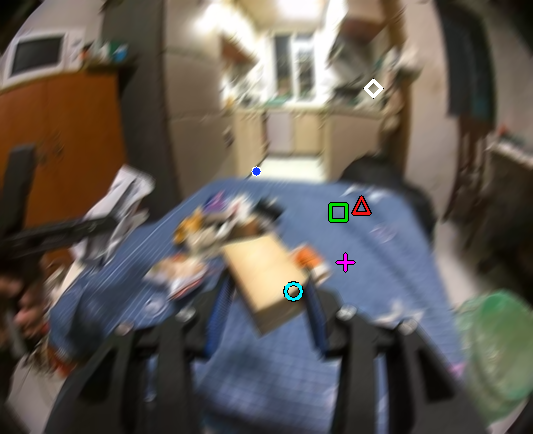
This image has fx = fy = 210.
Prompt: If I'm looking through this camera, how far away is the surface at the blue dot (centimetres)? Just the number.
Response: 268.2

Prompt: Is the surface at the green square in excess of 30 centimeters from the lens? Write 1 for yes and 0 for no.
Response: 1

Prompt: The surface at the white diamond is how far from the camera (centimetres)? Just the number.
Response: 172.8

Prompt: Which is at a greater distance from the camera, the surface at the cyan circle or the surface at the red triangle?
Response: surface at the red triangle

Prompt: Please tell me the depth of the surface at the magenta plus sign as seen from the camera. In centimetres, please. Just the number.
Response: 30.7

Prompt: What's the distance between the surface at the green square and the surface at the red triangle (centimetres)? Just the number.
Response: 7.1

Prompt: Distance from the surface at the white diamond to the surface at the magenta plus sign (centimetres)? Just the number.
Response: 228.1

